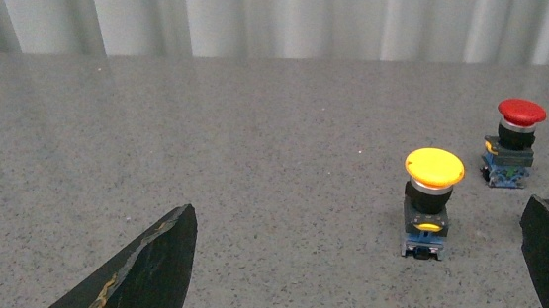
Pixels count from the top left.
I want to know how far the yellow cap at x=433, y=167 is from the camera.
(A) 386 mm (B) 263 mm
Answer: B
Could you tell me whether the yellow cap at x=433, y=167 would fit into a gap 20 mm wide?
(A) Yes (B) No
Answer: B
